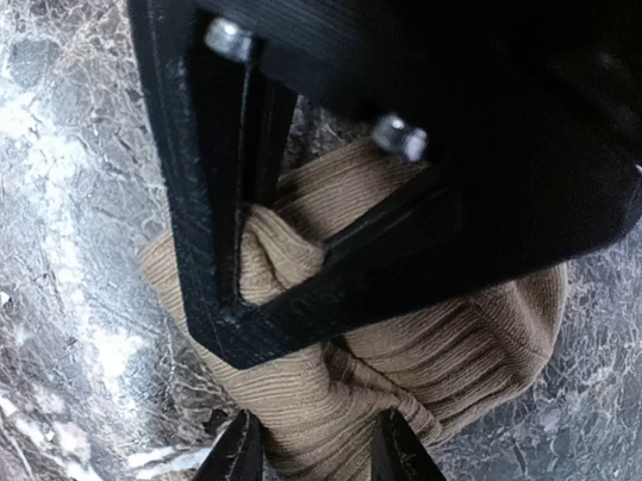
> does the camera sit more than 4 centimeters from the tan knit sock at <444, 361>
yes
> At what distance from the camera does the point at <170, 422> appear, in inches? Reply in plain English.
From where the picture was taken, the point at <170, 422> is about 4 inches away.
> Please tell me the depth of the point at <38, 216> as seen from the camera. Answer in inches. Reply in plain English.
The distance between the lens and the point at <38, 216> is 4 inches.
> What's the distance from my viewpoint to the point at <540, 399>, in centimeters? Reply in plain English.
The estimated depth of the point at <540, 399> from the camera is 13 centimeters.
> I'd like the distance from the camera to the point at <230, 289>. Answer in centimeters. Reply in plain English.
The point at <230, 289> appears at a camera distance of 7 centimeters.
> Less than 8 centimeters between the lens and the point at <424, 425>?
no
